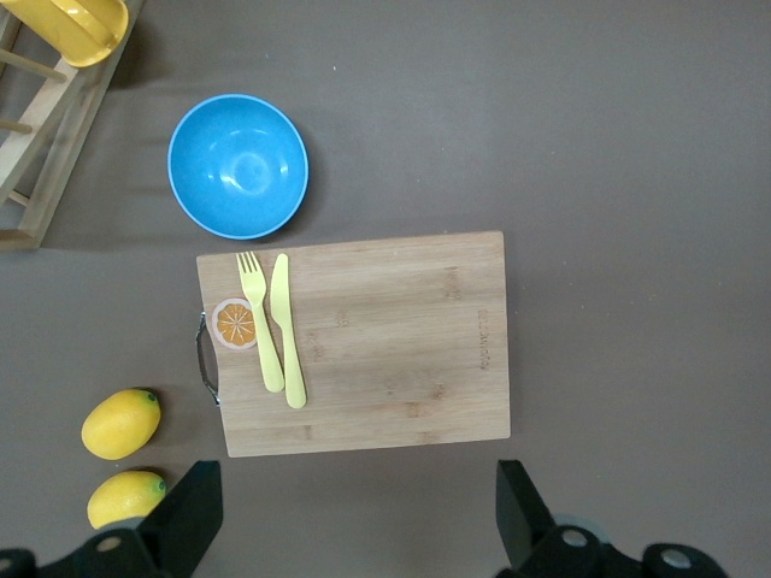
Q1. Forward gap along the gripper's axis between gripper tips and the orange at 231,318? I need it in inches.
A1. Estimated 13.6 inches.

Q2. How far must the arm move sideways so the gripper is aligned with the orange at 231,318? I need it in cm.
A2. 16.2 centimeters left.

